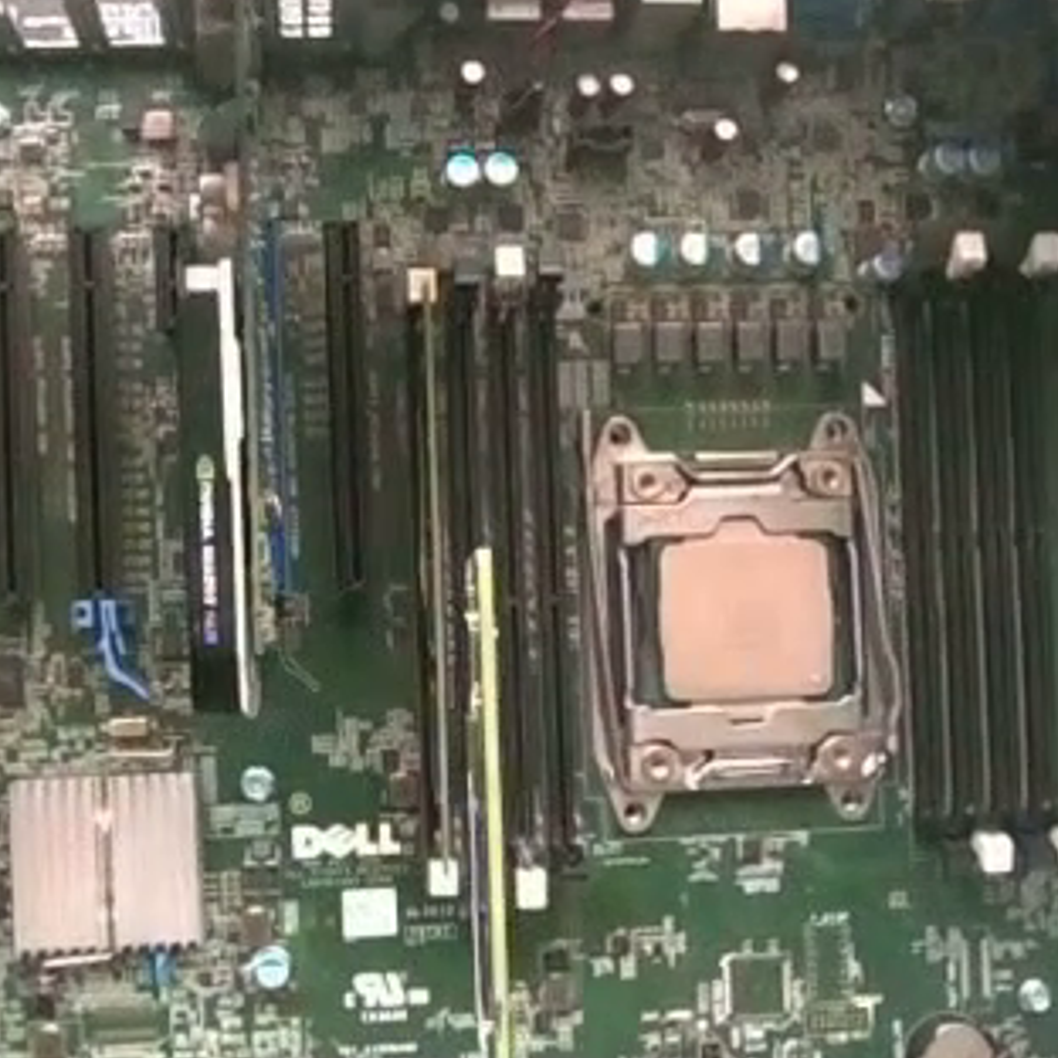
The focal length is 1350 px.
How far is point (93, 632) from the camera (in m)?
0.314
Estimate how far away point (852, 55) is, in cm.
34.3
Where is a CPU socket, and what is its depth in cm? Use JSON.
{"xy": [740, 652], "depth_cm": 33.1}
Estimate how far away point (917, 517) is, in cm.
34.0
